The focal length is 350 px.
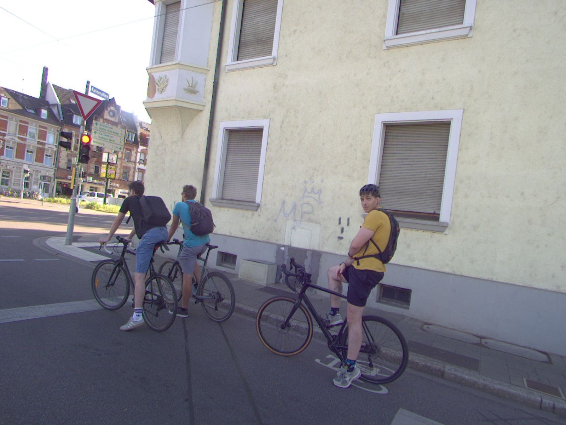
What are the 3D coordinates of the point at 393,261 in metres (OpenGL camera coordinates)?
(1.13, -0.48, -3.57)

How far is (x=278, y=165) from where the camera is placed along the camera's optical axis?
7951mm

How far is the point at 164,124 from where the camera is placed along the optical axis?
9.87 meters

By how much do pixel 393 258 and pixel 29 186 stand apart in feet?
204

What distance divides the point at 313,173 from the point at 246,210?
191 centimetres

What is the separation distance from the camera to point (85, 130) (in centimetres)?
5743

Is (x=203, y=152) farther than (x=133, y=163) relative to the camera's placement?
No

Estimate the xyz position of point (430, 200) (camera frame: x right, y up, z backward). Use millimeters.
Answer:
(2701, 206, -6422)

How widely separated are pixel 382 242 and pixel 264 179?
4971 mm

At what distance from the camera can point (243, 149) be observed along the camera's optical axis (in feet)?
28.7

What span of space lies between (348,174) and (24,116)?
5870cm

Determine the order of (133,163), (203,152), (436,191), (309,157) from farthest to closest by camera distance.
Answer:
(133,163)
(203,152)
(309,157)
(436,191)

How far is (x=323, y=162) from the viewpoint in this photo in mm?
7412

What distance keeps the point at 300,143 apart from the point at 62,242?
7916mm

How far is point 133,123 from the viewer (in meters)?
68.6

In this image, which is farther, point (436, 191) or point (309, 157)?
point (309, 157)

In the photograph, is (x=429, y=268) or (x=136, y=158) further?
(x=136, y=158)

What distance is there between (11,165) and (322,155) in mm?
57763

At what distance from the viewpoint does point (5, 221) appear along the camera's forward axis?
14.1 m

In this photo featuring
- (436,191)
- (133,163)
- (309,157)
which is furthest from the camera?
(133,163)

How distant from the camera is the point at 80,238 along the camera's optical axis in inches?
462

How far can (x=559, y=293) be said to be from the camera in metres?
5.22

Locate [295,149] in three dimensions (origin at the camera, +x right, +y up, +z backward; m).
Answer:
(0.28, 1.33, -7.72)
